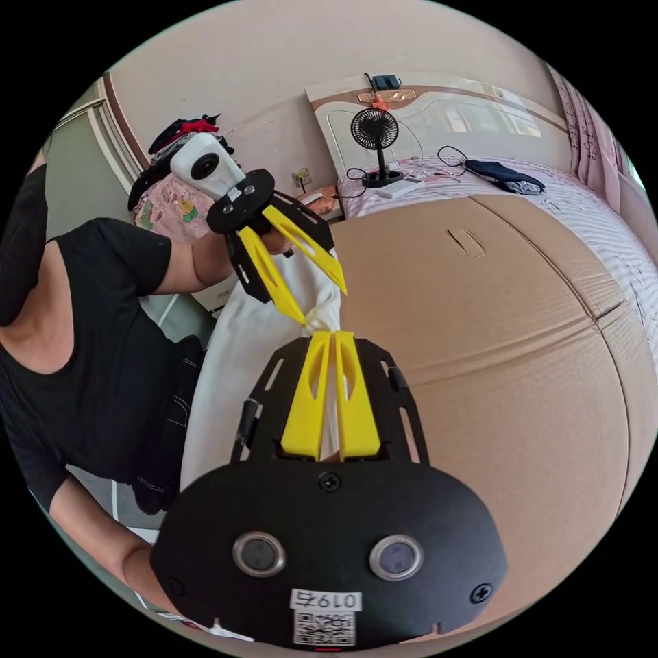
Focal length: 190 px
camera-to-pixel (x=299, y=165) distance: 115.4cm
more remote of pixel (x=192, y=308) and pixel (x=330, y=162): Pixel (x=192, y=308)
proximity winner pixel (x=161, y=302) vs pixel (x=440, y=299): Pixel (x=440, y=299)
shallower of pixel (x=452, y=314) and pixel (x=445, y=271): Pixel (x=452, y=314)
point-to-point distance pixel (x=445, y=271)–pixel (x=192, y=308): 190.0cm
